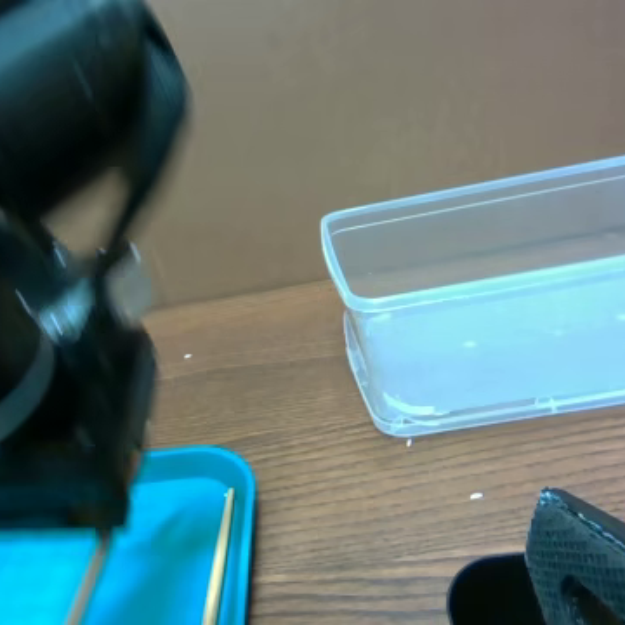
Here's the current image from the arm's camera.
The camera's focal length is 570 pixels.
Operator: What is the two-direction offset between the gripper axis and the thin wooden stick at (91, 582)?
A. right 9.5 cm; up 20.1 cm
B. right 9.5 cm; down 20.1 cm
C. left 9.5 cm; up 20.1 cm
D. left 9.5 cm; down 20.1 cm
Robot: D
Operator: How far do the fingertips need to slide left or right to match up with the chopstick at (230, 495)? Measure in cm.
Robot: left 1.8 cm
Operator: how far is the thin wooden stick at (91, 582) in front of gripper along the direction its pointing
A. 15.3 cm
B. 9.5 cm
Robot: A
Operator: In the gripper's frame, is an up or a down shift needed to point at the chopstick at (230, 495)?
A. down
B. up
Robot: A
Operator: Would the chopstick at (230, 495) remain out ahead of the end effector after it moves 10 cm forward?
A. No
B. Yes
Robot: B
